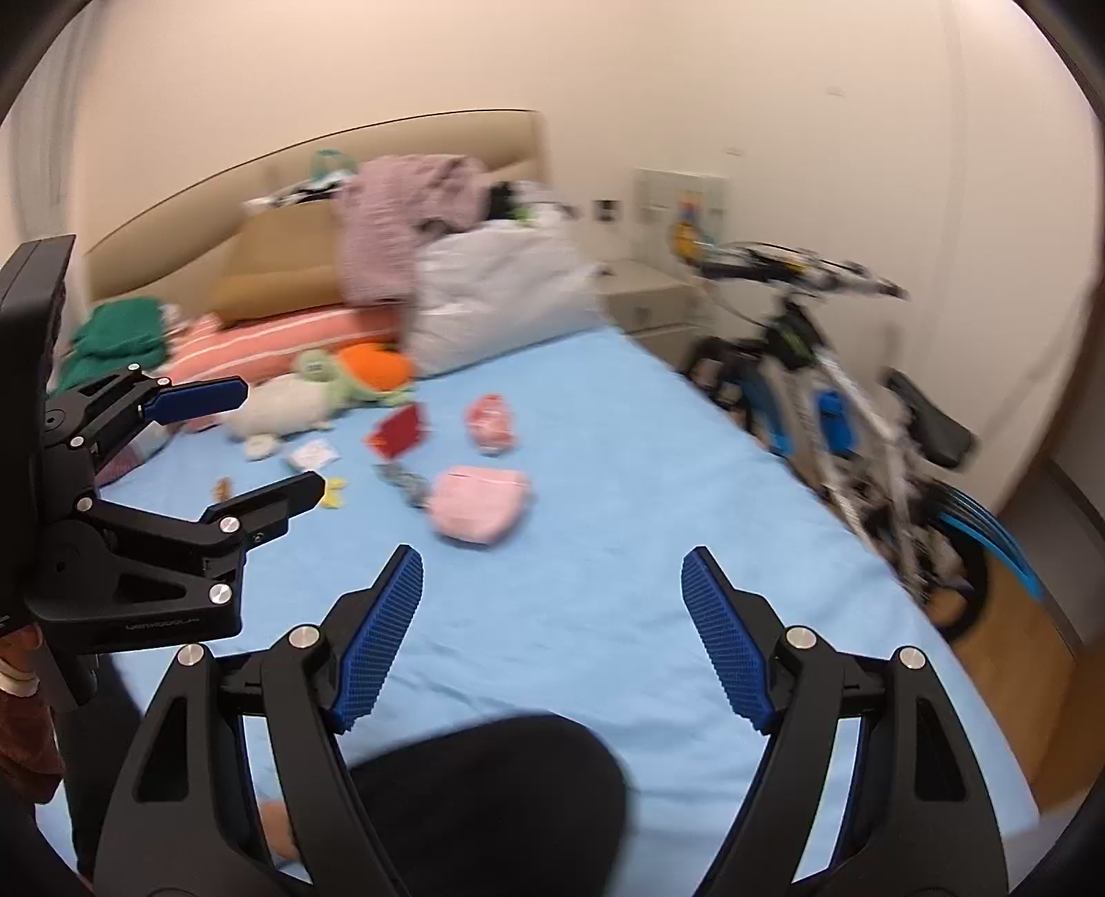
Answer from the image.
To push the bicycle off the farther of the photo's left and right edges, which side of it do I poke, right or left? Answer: Right
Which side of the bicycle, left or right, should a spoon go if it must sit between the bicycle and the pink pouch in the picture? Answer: Left
